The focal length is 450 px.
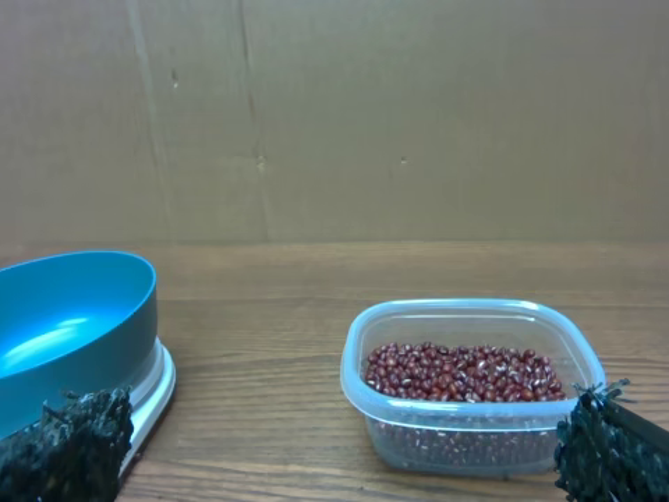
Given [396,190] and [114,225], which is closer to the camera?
[396,190]

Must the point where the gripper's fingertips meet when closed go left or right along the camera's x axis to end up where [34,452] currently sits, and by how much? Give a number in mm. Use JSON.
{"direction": "left", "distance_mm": 49}

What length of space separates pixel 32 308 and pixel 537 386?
15.68 inches

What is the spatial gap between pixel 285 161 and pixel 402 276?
8.81 inches

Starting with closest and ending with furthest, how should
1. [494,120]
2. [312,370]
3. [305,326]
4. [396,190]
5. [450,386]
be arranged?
[450,386]
[312,370]
[305,326]
[494,120]
[396,190]

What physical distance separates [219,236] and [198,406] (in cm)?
34.3

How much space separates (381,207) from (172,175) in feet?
0.967

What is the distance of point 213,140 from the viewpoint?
0.611m

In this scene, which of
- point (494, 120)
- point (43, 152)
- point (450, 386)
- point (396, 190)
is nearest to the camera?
point (450, 386)

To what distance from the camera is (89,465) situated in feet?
0.274

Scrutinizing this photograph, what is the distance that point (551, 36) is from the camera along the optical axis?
50.9 cm

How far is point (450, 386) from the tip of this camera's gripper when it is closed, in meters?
0.220

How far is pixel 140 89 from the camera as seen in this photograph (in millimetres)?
596

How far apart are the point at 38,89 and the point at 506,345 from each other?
2.155ft

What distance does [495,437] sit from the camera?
0.830ft

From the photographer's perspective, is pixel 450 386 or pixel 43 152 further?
pixel 43 152

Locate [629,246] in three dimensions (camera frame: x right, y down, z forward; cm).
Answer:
(38.4, -0.6, 56.9)

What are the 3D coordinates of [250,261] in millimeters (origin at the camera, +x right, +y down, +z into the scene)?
(-111, 14, 606)

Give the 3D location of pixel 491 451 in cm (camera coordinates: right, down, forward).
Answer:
(9.3, 11.8, 26.3)

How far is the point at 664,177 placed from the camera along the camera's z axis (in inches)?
21.96

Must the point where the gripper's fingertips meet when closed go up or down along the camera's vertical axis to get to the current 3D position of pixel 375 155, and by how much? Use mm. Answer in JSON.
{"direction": "up", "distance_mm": 160}

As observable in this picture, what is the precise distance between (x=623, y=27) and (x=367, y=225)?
0.383 metres

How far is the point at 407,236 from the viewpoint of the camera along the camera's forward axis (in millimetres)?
635

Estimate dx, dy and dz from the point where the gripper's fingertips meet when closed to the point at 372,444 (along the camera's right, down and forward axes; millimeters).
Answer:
(22, 94, 204)

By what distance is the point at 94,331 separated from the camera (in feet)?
1.281

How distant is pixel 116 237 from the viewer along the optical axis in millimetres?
692
